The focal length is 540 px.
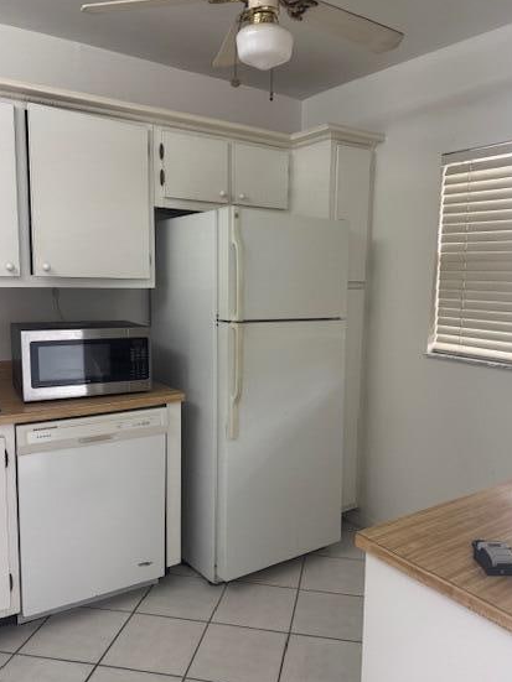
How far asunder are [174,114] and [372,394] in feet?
5.81

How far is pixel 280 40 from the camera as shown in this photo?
1.37 meters

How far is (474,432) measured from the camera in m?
2.52

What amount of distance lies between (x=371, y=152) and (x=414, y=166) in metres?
0.28

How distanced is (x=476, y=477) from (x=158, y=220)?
6.70 feet

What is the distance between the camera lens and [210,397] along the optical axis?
2.41 metres

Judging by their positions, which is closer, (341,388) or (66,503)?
(66,503)

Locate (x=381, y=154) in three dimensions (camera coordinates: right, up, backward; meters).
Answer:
(0.67, 1.00, -2.91)

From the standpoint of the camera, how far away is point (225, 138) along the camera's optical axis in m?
2.76

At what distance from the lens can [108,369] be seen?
2.35m

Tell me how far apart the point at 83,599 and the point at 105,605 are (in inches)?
5.8

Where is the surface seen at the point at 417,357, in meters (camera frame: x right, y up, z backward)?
(0.83, -0.08, -2.78)

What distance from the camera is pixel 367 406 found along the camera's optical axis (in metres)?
3.07

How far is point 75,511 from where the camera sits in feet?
7.22

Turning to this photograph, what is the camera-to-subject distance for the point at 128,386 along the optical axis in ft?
7.82

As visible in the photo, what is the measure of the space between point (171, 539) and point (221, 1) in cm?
210

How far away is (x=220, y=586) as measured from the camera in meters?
2.51

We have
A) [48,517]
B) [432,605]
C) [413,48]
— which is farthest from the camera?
[413,48]

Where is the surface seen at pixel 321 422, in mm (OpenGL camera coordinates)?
(320, -399, -2634)

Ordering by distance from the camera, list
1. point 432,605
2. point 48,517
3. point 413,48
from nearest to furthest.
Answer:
point 432,605 → point 48,517 → point 413,48

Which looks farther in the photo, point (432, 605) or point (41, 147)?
point (41, 147)

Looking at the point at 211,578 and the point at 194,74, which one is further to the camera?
the point at 194,74

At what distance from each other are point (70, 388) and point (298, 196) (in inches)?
62.7
